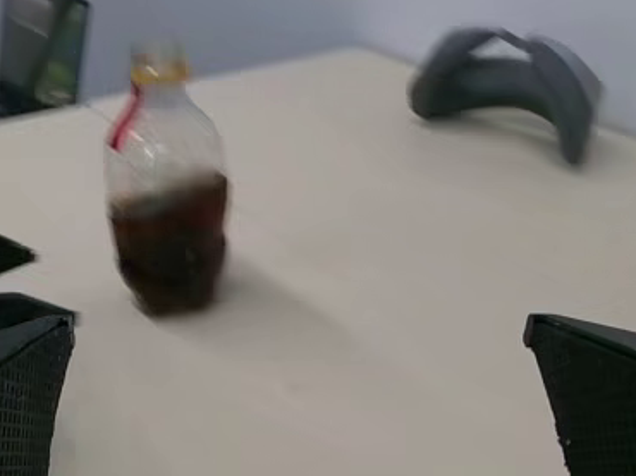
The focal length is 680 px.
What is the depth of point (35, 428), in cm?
8.6
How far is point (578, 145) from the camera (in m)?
0.601
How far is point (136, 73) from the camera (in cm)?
37.6
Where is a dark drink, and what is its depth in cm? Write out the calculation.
Position in the image: (169, 238)
Opposite edges: (160, 48), (174, 314)
Span in the image = sqrt((174 - 160)^2 + (314 - 48)^2) = 266 px
Physical span: about 15.9 cm
Depth = focal length * physical span / span in the image = 680 * 15.9 / 266 = 40.6 cm
